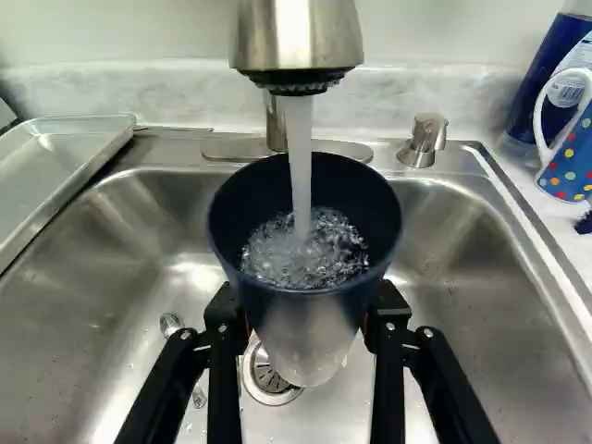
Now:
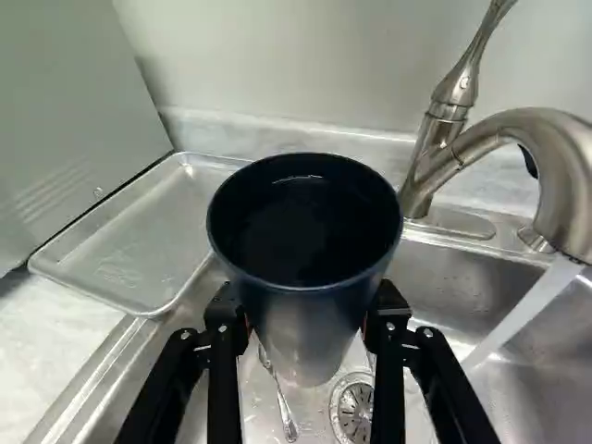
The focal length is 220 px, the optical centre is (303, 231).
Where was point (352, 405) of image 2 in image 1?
[264, 356]
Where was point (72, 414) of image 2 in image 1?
out of view
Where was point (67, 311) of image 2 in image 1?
out of view
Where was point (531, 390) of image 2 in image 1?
[431, 306]
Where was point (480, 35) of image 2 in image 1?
out of view
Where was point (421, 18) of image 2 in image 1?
out of view
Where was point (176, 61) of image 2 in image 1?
out of view
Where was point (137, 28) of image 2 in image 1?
out of view
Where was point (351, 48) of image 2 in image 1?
out of view
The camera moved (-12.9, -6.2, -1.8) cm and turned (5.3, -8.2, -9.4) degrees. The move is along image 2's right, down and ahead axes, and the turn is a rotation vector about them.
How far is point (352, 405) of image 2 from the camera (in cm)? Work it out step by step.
Same point in image 1: (264, 356)
Lens distortion: small
Corrected for the turn = (264, 356) rotated by (-5.3, 8.2, 9.4) degrees = (272, 375)
Shift in x = 272 - 352 = -80 px
Pixels from centre = 272 - 303 = -31 px
Depth = (focal length * move right - pixels from centre * move ahead) / shift = (220 * (-12.9) - (-31) * (-1.8)) / (-80) = (-2838 - 55.8) / (-80) = -2893.8 / (-80) = 36.2 cm
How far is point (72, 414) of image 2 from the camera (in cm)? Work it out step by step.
Same point in image 1: out of view, so can't triangulate
Estimated depth: about 18.6 cm
